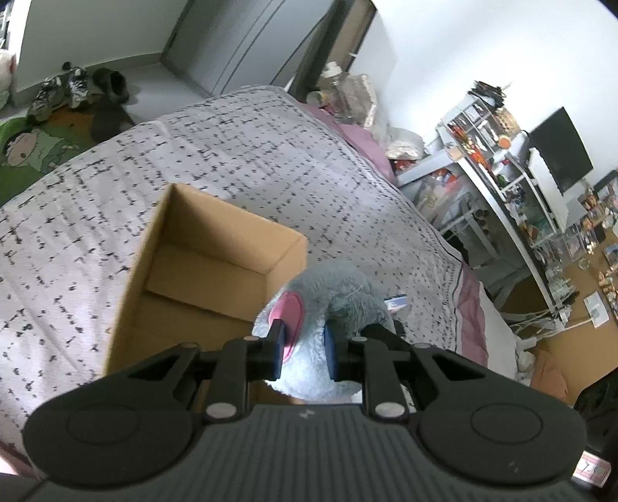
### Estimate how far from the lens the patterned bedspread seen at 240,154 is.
~0.469m.

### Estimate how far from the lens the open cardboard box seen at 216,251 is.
~0.325m.

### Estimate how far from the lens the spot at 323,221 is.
~0.503m.

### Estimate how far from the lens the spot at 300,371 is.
~0.154m.

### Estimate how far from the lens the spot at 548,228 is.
~0.937m.

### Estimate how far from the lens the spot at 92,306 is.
~0.228m.

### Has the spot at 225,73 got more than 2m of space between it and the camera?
No.

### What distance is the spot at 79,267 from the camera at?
~0.232m.

